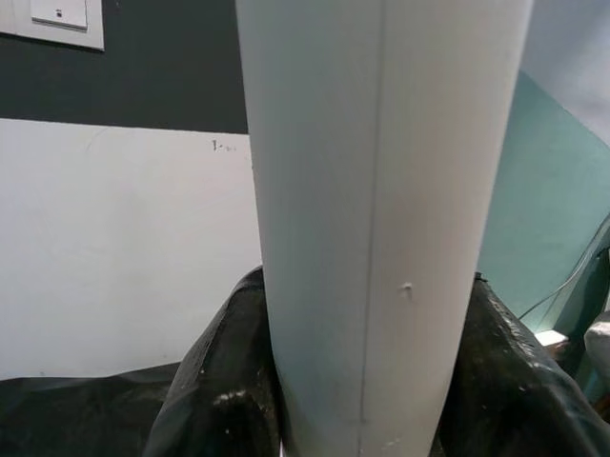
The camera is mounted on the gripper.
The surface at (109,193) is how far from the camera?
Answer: It's 19.0 inches away.
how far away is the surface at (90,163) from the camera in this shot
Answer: Depth: 18.2 inches.
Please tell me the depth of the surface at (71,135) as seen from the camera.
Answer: Depth: 17.5 inches.
